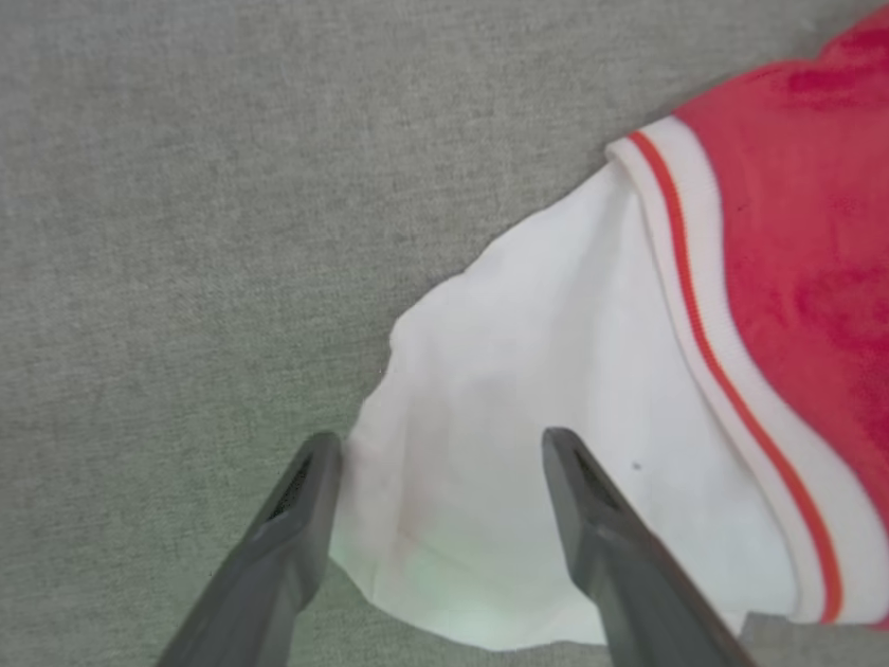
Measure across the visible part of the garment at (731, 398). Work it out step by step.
Actual size ≈ 13.3 cm
Opposite edges: (725, 84), (736, 611)
Size in pixels = √((736 − 725)² + (611 − 84)²) = 527 px
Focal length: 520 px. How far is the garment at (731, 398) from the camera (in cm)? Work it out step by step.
Distance = focal length × actual size / size in pixels = 520 × 13.3 / 527 = 13.1 cm
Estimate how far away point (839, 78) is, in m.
0.131
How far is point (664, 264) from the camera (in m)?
0.127
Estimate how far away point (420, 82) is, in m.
0.135
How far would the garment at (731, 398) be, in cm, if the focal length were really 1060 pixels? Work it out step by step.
Distance = focal length × actual size / size in pixels = 1060 × 13.3 / 527 = 26.8 cm
